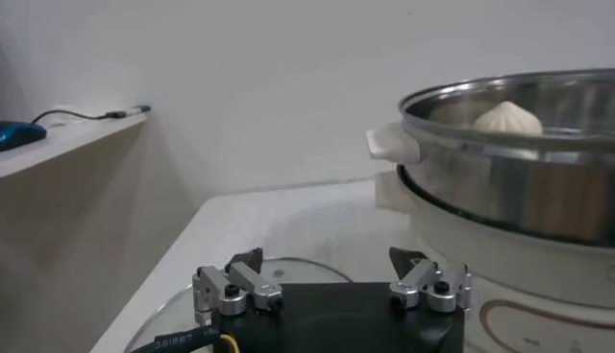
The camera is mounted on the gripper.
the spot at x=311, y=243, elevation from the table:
0 cm.
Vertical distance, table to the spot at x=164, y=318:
0 cm.
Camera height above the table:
30 cm.
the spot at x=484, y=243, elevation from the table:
13 cm.
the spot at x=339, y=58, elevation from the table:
26 cm.
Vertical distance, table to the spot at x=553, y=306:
9 cm.
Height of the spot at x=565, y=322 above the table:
8 cm.
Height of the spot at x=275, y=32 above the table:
32 cm.
